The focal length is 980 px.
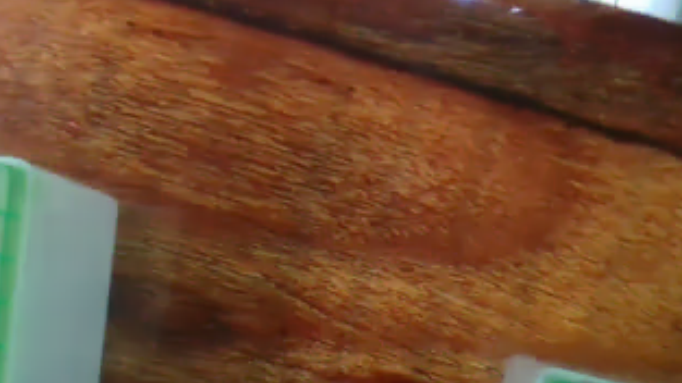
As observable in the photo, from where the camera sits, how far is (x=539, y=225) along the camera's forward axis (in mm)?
502

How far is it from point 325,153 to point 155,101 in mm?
93

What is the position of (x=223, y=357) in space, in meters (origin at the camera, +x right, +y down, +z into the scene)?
(-0.061, 0.086, 0.503)

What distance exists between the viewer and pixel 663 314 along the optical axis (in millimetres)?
495

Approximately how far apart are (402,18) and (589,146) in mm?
117

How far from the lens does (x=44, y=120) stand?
0.52 meters

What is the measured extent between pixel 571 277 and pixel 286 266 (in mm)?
146

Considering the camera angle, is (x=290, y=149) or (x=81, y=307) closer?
(x=81, y=307)

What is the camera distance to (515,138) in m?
0.51

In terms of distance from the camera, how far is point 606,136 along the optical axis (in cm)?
50.4

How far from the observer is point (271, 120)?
513 mm

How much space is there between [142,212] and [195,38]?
0.10m

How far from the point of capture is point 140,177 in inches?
20.21

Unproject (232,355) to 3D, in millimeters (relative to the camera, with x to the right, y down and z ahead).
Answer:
(-56, 85, 503)

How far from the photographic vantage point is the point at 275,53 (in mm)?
516

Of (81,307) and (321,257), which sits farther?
(321,257)

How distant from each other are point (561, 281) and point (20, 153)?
28.7 centimetres

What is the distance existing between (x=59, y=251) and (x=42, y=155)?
10.8 centimetres

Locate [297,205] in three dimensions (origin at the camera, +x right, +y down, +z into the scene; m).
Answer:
(-0.023, 0.007, 0.508)

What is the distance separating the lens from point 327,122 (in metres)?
0.51

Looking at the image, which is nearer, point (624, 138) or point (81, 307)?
point (81, 307)
